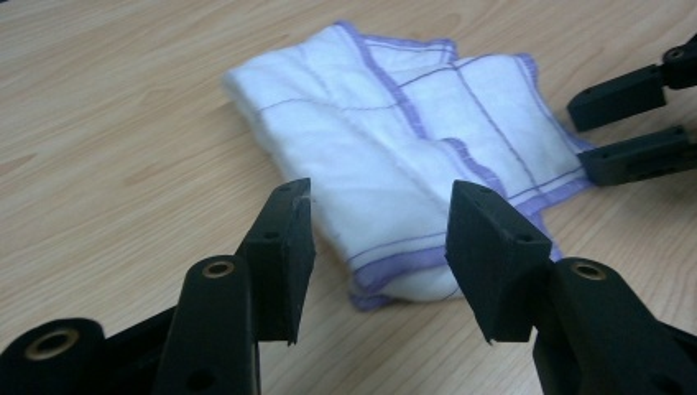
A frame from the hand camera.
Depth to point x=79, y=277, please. About 16.2 cm.
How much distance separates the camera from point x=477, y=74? Roughly 20.6 cm from the viewpoint.
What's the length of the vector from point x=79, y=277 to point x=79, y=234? Roughly 2.4 cm in a straight line.
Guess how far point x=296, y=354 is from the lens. Roughly 14.3 cm from the viewpoint.
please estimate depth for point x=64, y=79 24.0 cm from the camera.
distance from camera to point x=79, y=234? It's about 17.4 cm away.
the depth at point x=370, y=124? It's about 17.5 cm away.
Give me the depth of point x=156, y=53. I'd estimate 25.4 cm.
